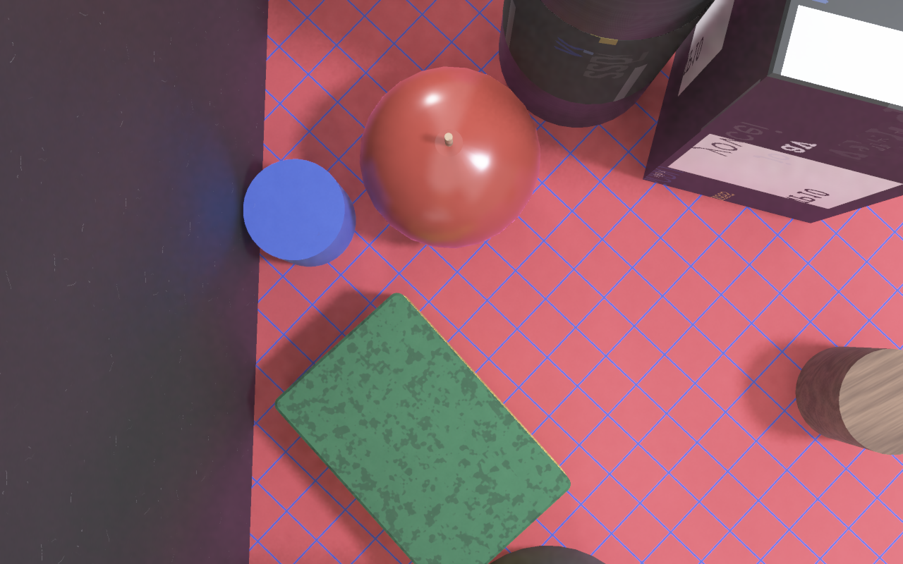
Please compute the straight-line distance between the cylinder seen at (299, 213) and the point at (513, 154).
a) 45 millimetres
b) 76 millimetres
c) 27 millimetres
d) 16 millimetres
b)
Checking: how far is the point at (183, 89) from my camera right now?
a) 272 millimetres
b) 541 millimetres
a)
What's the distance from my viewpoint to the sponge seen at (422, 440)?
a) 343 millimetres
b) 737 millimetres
a)
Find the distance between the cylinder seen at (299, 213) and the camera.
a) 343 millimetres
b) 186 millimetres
a)
